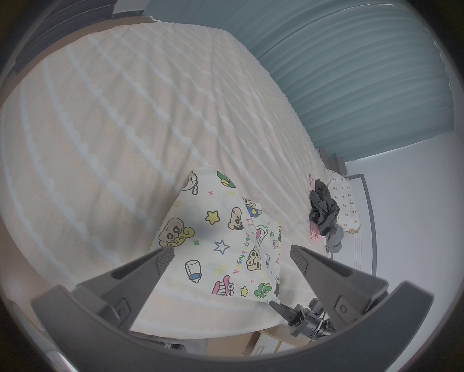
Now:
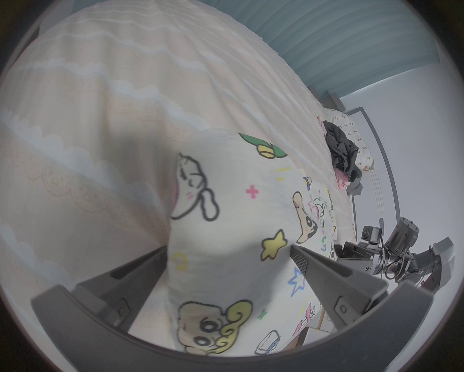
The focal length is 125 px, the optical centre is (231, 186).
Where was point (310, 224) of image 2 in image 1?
[237, 223]
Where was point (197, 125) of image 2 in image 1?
[201, 162]
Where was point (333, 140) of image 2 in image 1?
[316, 196]
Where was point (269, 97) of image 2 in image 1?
[257, 153]
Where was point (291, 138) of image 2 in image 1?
[262, 184]
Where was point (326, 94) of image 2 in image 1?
[333, 156]
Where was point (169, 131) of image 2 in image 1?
[189, 161]
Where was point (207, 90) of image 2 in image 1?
[213, 145]
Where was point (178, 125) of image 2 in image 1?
[193, 160]
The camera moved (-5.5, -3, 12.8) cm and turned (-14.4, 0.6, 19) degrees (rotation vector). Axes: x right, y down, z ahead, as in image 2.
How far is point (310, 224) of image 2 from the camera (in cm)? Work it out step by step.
In image 1: (237, 223)
Lens distortion: too large to triangulate
Estimated depth ≈ 9.9 cm
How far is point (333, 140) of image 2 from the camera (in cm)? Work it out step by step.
In image 1: (316, 196)
Lens distortion: too large to triangulate
Estimated depth ≈ 49.3 cm
